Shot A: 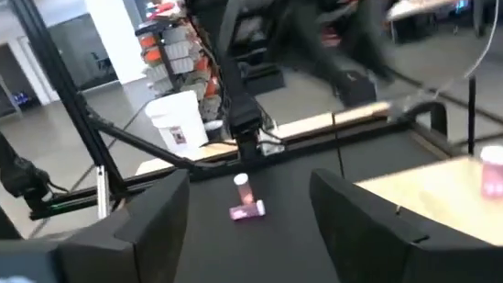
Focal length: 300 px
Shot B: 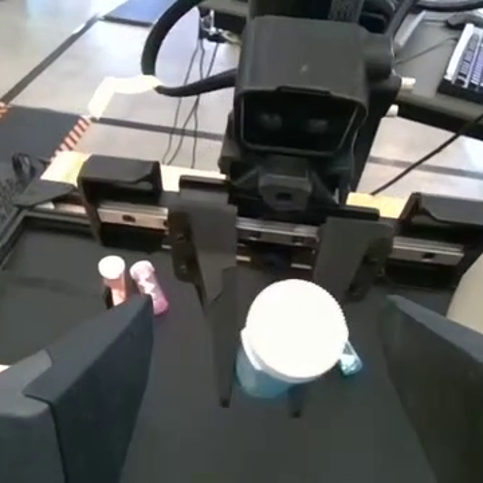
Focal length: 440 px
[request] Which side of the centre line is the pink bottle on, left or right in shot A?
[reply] right
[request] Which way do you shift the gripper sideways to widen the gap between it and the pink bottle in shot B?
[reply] right
